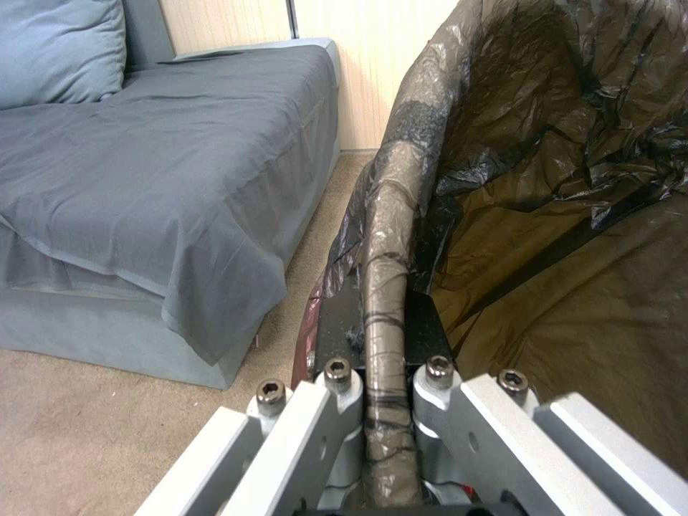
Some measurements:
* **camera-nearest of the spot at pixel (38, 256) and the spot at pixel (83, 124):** the spot at pixel (38, 256)
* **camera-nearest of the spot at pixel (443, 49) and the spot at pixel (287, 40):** the spot at pixel (443, 49)
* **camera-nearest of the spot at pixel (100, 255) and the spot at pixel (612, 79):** the spot at pixel (612, 79)
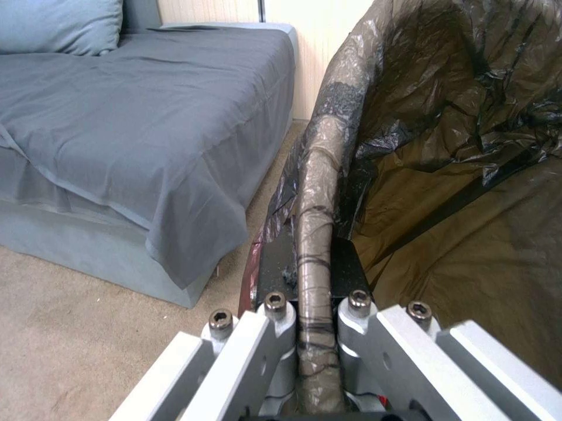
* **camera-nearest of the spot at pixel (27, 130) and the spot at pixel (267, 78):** the spot at pixel (27, 130)
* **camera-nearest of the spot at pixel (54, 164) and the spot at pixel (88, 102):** the spot at pixel (54, 164)
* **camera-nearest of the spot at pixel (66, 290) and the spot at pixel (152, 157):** the spot at pixel (152, 157)
